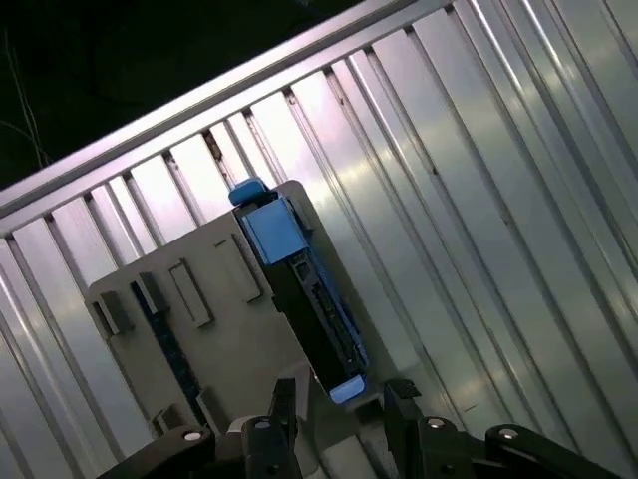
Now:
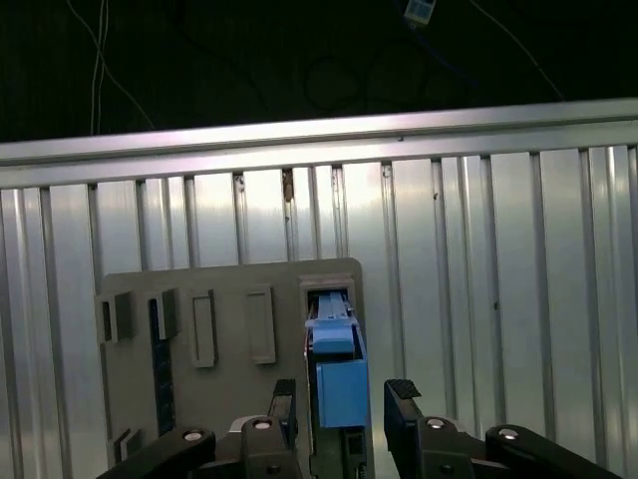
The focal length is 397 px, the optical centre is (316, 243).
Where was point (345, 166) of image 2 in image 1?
[253, 107]
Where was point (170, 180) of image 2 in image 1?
[111, 182]
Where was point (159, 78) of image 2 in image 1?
hidden
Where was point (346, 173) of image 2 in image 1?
[256, 113]
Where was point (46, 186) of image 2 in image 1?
[9, 234]
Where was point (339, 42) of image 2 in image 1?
[245, 45]
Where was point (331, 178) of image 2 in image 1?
[246, 123]
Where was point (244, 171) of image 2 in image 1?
[170, 148]
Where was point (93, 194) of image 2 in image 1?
[52, 223]
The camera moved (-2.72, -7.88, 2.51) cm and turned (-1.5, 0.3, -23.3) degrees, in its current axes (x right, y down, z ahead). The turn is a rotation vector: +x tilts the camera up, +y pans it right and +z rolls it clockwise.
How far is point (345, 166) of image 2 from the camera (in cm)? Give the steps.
In image 1: (253, 107)
Lens distortion: small
With the camera's turn undone = (253, 107) rotated by (1.5, -0.3, 23.3) degrees = (312, 81)
Shift in y = 81 − 166 = -85 px
Pixels from centre = 81 − 243 = -162 px
Depth = (focal length × move down − pixels from centre × move ahead) / shift = (397 × (-7.88) − (-162) × 2.51) / (-85) = (-3128.36 − (-406.62)) / (-85) = -2721.74 / (-85) = 32.0 cm
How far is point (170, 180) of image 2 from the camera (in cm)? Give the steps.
In image 1: (111, 182)
Lens distortion: small
With the camera's turn undone = (111, 182) rotated by (1.5, -0.3, 23.3) degrees = (150, 94)
Shift in y = 94 − 180 = -86 px
Pixels from centre = 94 − 243 = -149 px
Depth = (focal length × move down − pixels from centre × move ahead) / shift = (397 × (-7.88) − (-149) × 2.51) / (-86) = (-3128.36 − (-373.99)) / (-86) = -2754.37 / (-86) = 32.0 cm
